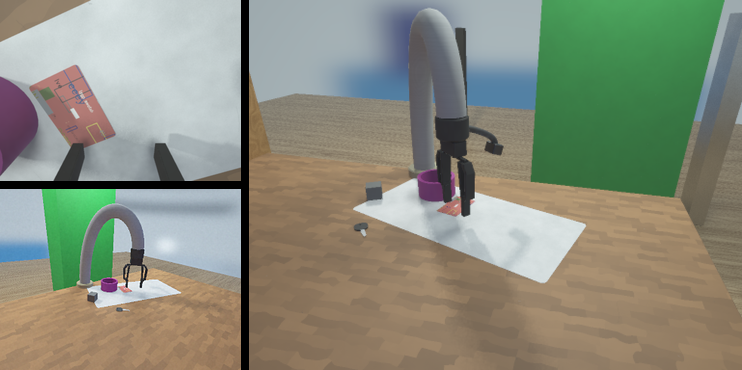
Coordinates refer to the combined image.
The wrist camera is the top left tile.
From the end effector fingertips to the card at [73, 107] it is 6 cm.
